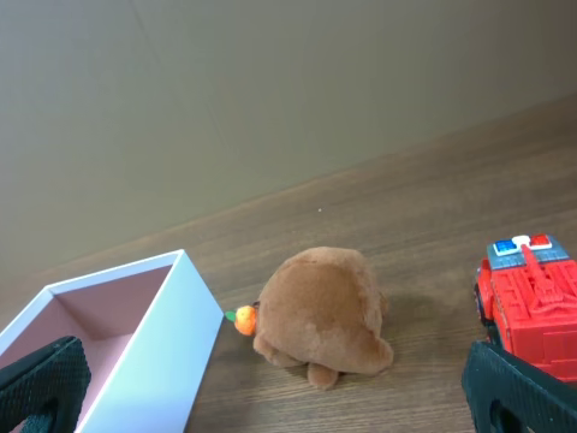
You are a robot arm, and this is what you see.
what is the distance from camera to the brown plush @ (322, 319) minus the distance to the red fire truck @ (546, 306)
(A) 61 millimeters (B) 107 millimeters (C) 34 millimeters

A

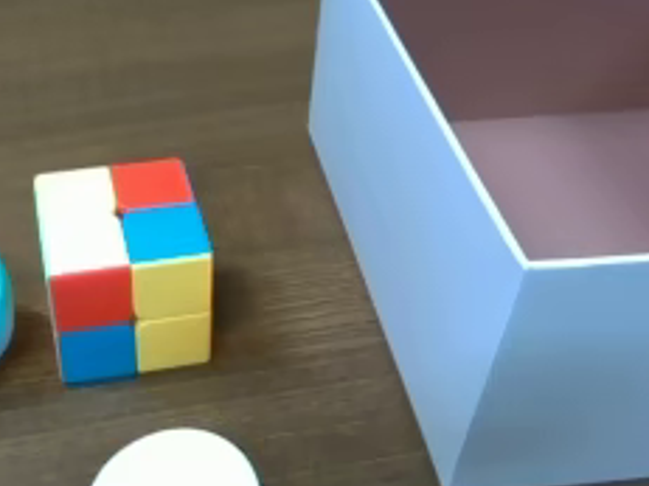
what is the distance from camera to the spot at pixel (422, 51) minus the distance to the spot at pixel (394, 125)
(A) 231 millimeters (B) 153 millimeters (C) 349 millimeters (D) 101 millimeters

D

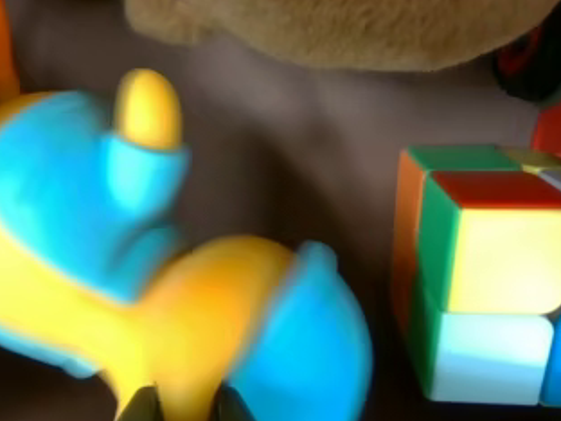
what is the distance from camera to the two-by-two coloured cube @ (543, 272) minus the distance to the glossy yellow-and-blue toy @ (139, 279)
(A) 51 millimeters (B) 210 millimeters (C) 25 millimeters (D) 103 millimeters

C

